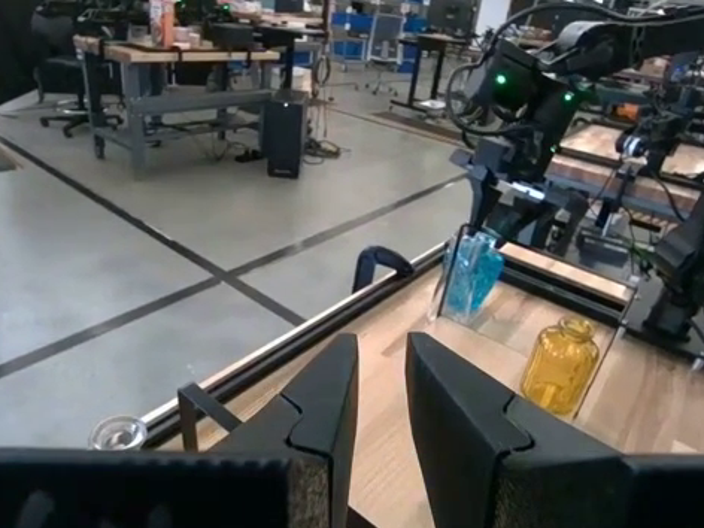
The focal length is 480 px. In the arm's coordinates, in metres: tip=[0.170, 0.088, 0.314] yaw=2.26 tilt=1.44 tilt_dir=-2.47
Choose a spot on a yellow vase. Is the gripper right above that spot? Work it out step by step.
Yellow vase: at (564, 360)
Where the gripper would land: below the image
Offset right in the image ≈ 0.243 m
Offset up in the image ≈ 0.311 m
Image right, in the arm's axes = (cos(yaw), sin(yaw)) = (cos(2.26), sin(2.26)) = (-0.636, 0.772)
Image up, in the arm's axes = (-sin(yaw), cos(yaw)) = (-0.772, -0.636)
Move = offset right × image right + offset up × image up = 0.243 × (-0.636, 0.772) + 0.311 × (-0.772, -0.636) = (-0.395, -0.010) m
Goal = tip + move = (0.170, 0.088) + (-0.395, -0.010) = (-0.225, 0.078) m
Length of the move = √((-0.395)² + (-0.010)²) = 0.395 m
Lined up (within 0.02 m)? 0.395 ≥ 0.02, so no
